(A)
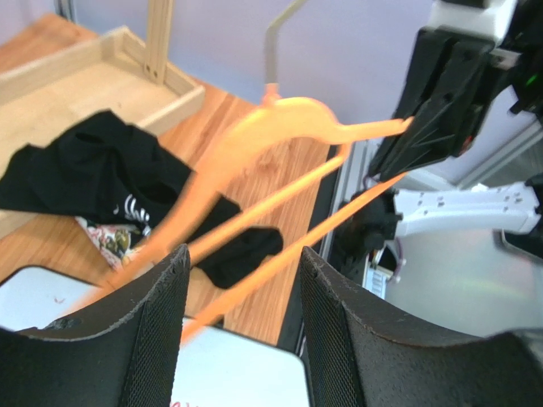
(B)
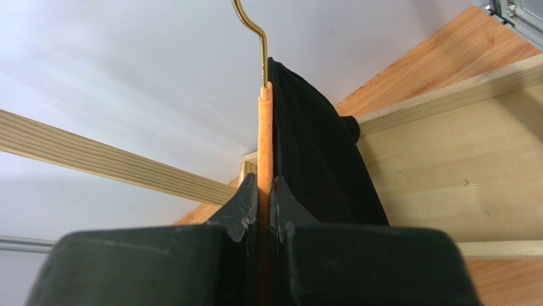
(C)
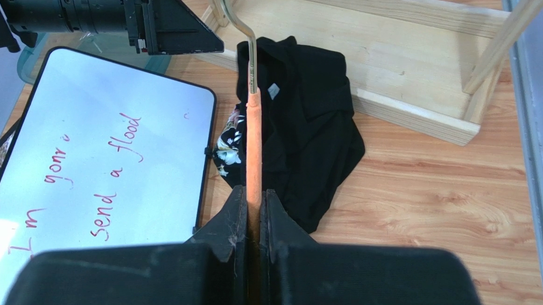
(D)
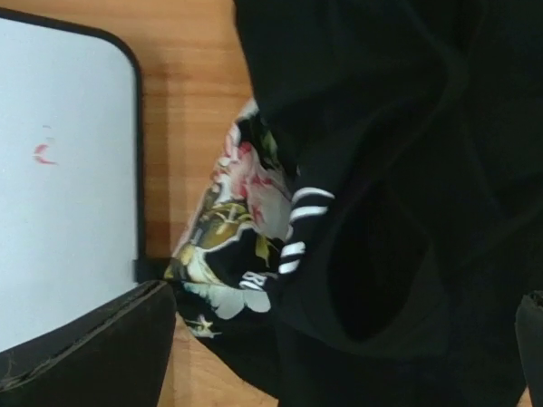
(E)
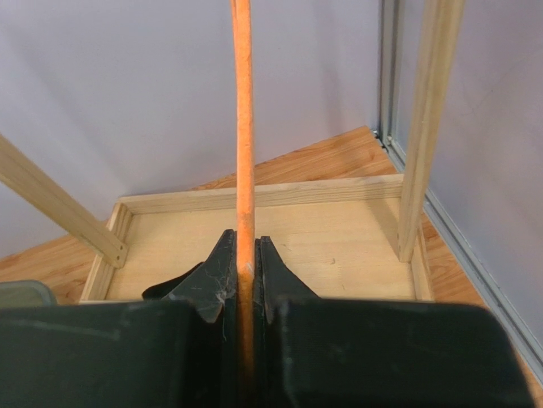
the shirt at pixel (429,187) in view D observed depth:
27.5 cm
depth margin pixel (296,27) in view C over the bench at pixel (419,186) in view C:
16.2 cm
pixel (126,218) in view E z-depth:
74.5 cm
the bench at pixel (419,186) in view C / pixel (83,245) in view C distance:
53.4 cm
